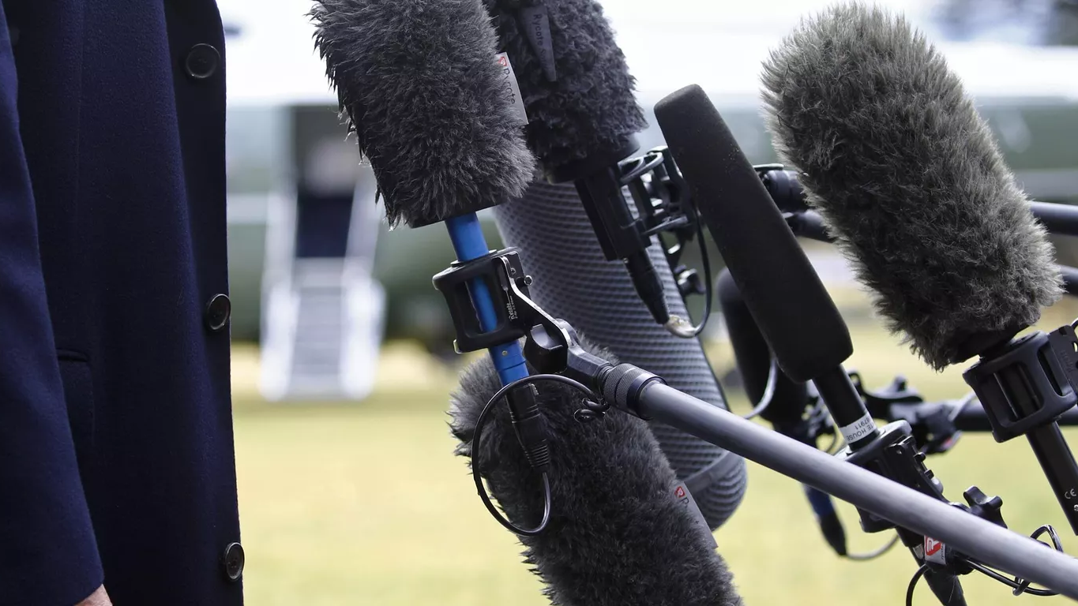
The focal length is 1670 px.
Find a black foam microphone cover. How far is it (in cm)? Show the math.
Location: (754, 240)
Edges: (672, 95), (827, 370)
Size in pixels = √((827 - 672)² + (370 - 95)²) = 316 px
Real size ≈ 19.0 cm
Depth = focal length · real size / size in pixels = 1670 · 19.0 / 316 = 100.4 cm
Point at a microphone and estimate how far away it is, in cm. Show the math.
Location: (622, 327)
Edges: (528, 185), (741, 500)
Size in pixels = √((741 - 528)² + (500 - 185)²) = 380 px
Real size ≈ 29.2 cm
Depth = focal length · real size / size in pixels = 1670 · 29.2 / 380 = 128.3 cm
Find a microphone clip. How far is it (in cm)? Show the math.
Location: (499, 299)
Edges: (467, 261), (510, 341)
Size in pixels = √((510 - 467)² + (341 - 261)²) = 91 px
Real size ≈ 5.5 cm
Depth = focal length · real size / size in pixels = 1670 · 5.5 / 91 = 100.9 cm
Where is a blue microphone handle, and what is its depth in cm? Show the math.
Location: (482, 294)
Edges: (460, 215), (512, 380)
Size in pixels = √((512 - 460)² + (380 - 215)²) = 173 px
Real size ≈ 10.6 cm
Depth = focal length · real size / size in pixels = 1670 · 10.6 / 173 = 102.3 cm
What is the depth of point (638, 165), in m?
1.179
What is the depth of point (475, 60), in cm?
101.0
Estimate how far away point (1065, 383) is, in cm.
104.3
